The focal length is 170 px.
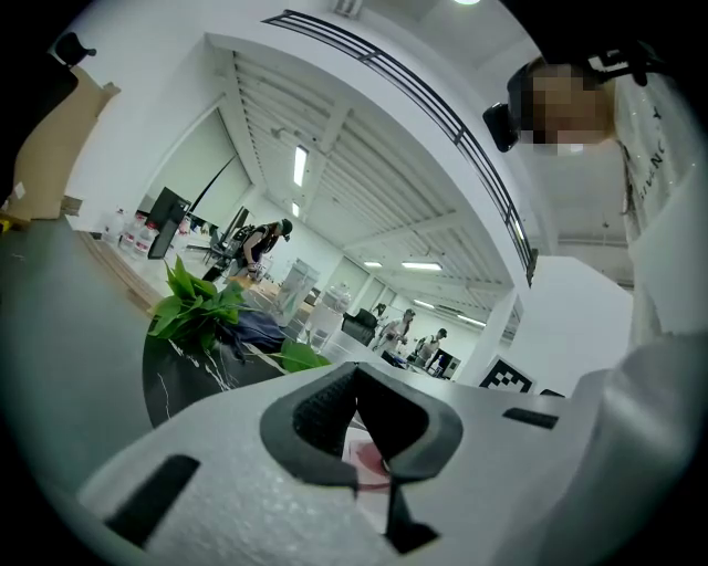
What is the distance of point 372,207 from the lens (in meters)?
3.099

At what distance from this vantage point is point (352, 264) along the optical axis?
5523 mm

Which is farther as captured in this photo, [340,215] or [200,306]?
[340,215]

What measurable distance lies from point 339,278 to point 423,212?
3.648m

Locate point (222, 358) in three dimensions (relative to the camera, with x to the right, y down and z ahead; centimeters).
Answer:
(-19.4, 11.3, 19.5)

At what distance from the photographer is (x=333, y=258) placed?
219.36 inches

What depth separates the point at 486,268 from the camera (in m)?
2.518

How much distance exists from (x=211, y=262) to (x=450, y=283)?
19.937 ft

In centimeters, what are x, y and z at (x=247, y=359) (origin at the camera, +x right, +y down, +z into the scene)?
(-17.4, 12.6, 22.9)

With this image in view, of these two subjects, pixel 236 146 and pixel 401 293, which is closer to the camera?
pixel 236 146

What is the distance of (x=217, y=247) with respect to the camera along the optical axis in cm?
346.2

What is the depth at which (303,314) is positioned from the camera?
2.248ft

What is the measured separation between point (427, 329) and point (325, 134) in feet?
18.312

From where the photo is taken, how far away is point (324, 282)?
563.1 cm

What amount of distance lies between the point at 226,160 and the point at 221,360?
14.820ft

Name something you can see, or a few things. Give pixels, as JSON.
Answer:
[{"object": "plate", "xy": [360, 449]}]

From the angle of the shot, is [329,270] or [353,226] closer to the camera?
[353,226]

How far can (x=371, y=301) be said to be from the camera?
5559mm
